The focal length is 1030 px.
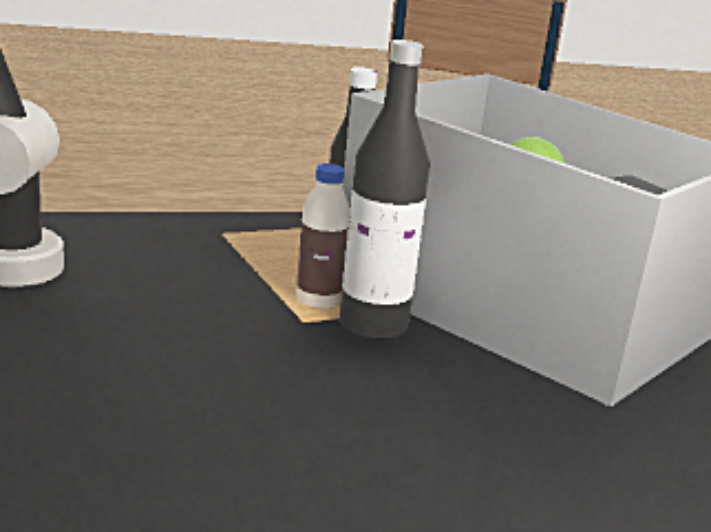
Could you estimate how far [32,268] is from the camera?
1120 millimetres

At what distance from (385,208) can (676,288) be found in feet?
1.016

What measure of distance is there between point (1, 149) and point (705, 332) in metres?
0.779

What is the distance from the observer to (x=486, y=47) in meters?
2.604

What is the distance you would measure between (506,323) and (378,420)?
0.678ft

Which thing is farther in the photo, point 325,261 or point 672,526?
point 325,261

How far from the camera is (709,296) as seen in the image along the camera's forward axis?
1.127 meters

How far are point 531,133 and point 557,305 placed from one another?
34.3 centimetres

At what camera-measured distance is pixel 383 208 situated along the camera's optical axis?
104.2 cm

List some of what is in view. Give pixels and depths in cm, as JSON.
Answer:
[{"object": "bottle", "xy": [323, 239], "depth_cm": 112.2}]

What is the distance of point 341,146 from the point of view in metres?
1.220

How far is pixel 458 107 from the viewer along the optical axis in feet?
4.242

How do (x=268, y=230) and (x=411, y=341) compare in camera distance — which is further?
(x=268, y=230)

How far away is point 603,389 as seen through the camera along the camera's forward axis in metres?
1.009

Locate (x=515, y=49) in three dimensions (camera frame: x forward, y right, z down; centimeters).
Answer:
(259.8, 40.2, -54.0)

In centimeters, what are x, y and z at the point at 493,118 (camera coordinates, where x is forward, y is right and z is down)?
(133.1, 17.8, -19.0)

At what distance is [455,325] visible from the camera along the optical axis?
1121 millimetres
